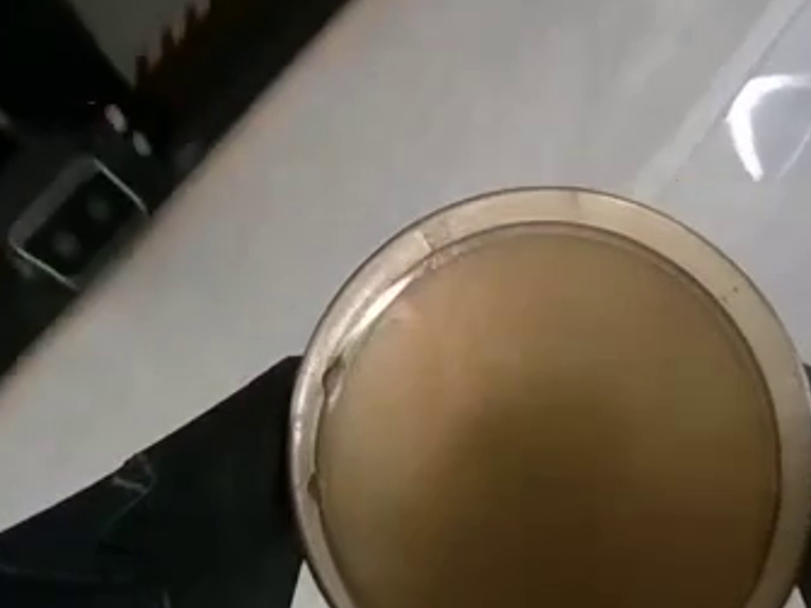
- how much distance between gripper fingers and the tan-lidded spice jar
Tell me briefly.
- About 0.9 in.
